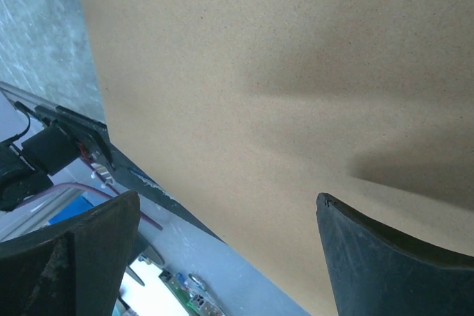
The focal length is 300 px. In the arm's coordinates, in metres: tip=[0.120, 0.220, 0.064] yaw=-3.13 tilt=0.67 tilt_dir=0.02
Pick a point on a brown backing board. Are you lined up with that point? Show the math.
Brown backing board: at (285, 97)
Going straight down, the gripper lands at: (282, 139)
Gap right in the picture: about -0.003 m
Gap up in the picture: about 0.029 m
Picture right, in the arm's axes = (cos(yaw), sin(yaw)) = (cos(-3.13), sin(-3.13)) = (-1.000, -0.012)
Picture up, in the arm's axes = (-sin(yaw), cos(yaw)) = (0.012, -1.000)
Move = gap right * picture right + gap up * picture up = -0.003 * (-1.000, -0.012) + 0.029 * (0.012, -1.000) = (0.003, -0.029) m
Target = tip + move = (0.120, 0.220) + (0.003, -0.029) = (0.123, 0.191) m
Length of the move = sqrt(0.003^2 + (-0.029)^2) = 0.029 m
Lined up (within 0.02 m)? 0.029 >= 0.02, so no
